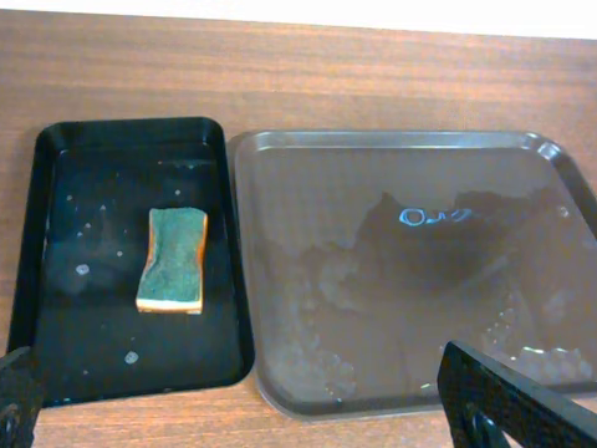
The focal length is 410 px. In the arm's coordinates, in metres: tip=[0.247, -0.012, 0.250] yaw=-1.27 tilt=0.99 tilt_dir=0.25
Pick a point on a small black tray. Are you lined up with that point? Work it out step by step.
Small black tray: at (95, 250)
Spot straight below the gripper: (212, 431)
Offset right in the image ≈ -0.118 m
Offset up in the image ≈ 0.151 m
Image right, in the arm's axes = (cos(yaw), sin(yaw)) = (cos(-1.27), sin(-1.27)) = (0.296, -0.955)
Image up, in the arm's axes = (-sin(yaw), cos(yaw)) = (0.955, 0.296)
Move = offset right × image right + offset up × image up = -0.118 × (0.296, -0.955) + 0.151 × (0.955, 0.296) = (0.109, 0.157) m
Goal = tip + move = (0.247, -0.012) + (0.109, 0.157) = (0.356, 0.145) m
Length of the move = √(0.109² + 0.157²) = 0.191 m
Lined up (within 0.02 m)? 0.191 ≥ 0.02, so no
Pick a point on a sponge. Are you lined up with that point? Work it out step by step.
Sponge: at (174, 260)
Spot straight below the gripper: (212, 431)
Offset right in the image ≈ -0.040 m
Offset up in the image ≈ 0.132 m
Image right, in the arm's axes = (cos(yaw), sin(yaw)) = (cos(-1.27), sin(-1.27)) = (0.296, -0.955)
Image up, in the arm's axes = (-sin(yaw), cos(yaw)) = (0.955, 0.296)
Move = offset right × image right + offset up × image up = -0.040 × (0.296, -0.955) + 0.132 × (0.955, 0.296) = (0.114, 0.077) m
Goal = tip + move = (0.247, -0.012) + (0.114, 0.077) = (0.361, 0.065) m
Length of the move = √(0.114² + 0.077²) = 0.138 m
Lined up (within 0.02 m)? 0.138 ≥ 0.02, so no
